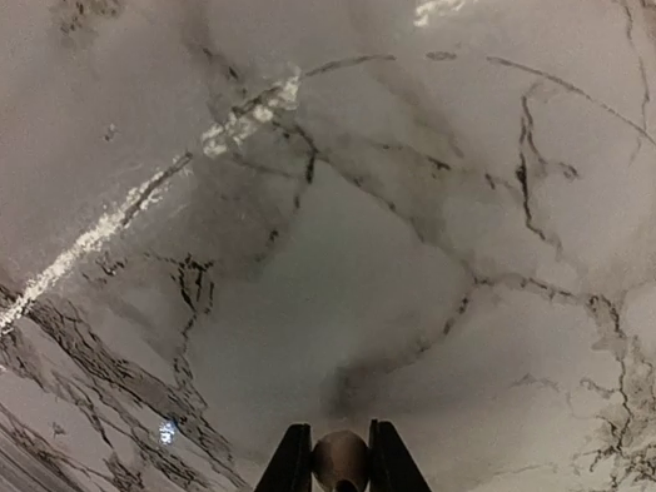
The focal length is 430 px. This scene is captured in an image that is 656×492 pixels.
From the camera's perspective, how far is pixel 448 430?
10.5 cm

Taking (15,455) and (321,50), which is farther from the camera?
(15,455)

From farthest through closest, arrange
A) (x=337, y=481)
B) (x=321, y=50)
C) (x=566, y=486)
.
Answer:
1. (x=566, y=486)
2. (x=337, y=481)
3. (x=321, y=50)

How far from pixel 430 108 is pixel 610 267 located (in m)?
0.05

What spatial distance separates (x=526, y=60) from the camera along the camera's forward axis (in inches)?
2.48

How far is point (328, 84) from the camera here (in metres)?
0.07

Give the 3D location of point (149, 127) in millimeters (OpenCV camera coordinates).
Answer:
(-33, -22, 73)

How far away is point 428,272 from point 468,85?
0.119 feet

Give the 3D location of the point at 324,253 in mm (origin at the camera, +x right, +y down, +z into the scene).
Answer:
(-1, 1, 83)

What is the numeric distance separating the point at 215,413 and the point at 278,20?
95mm

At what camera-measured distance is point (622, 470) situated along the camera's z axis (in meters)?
0.12

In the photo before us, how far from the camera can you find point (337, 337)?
92 millimetres

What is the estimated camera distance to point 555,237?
78 millimetres

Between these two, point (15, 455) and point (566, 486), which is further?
point (15, 455)

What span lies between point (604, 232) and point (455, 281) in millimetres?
34

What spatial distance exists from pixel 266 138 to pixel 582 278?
0.07m

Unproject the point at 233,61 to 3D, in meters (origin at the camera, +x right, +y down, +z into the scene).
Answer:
(-0.016, -0.031, 0.067)

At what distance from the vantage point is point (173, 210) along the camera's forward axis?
0.08 metres

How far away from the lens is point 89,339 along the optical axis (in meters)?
0.10

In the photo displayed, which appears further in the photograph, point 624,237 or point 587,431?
point 587,431

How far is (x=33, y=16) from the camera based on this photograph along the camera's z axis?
0.06 metres

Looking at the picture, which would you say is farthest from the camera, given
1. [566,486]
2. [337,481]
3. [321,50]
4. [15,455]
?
[15,455]
